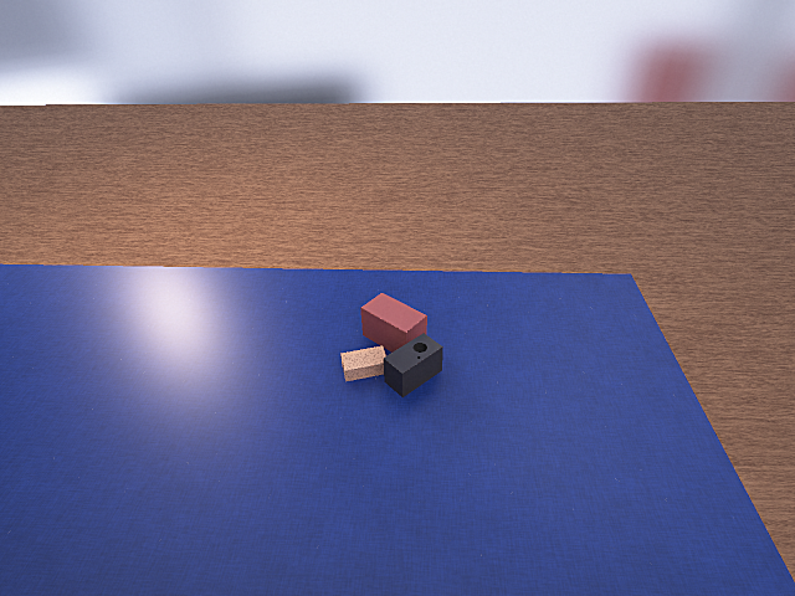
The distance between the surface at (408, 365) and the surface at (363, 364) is 90 millimeters.
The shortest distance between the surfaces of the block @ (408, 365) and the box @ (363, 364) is 10 millimeters.
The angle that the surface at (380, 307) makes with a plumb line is 90°.
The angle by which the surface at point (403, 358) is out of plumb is 90°.
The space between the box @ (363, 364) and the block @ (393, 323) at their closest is 18 millimeters.
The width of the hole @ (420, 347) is 24 millimeters.
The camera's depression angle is 38°.
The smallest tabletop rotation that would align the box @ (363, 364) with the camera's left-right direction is 14°.
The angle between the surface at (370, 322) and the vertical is 1°.
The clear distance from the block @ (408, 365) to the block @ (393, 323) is 12 millimeters.
